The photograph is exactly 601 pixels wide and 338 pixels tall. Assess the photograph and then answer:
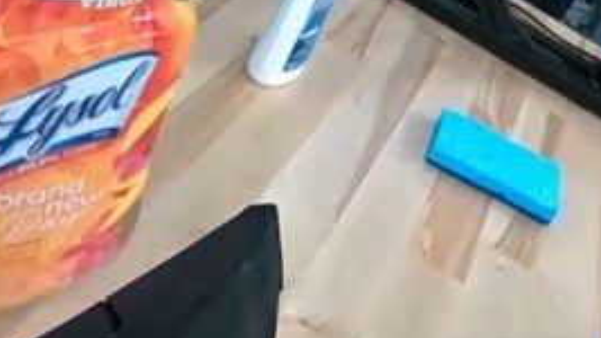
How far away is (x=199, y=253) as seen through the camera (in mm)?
90

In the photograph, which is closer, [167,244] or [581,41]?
[167,244]

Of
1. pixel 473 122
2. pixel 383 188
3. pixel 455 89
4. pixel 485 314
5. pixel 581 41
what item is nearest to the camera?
pixel 485 314

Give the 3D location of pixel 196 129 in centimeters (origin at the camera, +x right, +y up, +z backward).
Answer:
(-6.1, 2.5, -46.2)

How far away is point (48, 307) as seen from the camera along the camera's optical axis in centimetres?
34.1

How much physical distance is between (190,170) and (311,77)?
15.3cm

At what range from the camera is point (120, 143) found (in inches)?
11.84

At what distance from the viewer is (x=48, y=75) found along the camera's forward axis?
0.826 ft

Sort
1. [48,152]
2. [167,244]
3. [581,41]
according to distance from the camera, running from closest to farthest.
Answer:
[48,152] → [167,244] → [581,41]

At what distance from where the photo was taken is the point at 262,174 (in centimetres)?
45.4

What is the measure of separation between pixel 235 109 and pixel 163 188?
0.09 metres

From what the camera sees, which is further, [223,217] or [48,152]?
[223,217]

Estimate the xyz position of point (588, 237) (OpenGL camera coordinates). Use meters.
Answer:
(0.220, -0.053, -0.538)

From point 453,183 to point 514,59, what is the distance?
0.784ft

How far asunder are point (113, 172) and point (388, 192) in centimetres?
22.2

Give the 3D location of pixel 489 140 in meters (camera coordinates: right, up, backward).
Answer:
(0.146, 0.022, -0.548)

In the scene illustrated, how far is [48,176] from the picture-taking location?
0.944 ft

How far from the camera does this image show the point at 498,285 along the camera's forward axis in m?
0.46

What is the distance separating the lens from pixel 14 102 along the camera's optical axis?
0.25 meters

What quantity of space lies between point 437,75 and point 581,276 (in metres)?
0.22

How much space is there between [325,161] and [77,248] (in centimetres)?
19.4

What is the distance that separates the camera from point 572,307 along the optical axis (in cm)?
47.2

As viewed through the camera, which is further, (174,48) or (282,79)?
(282,79)
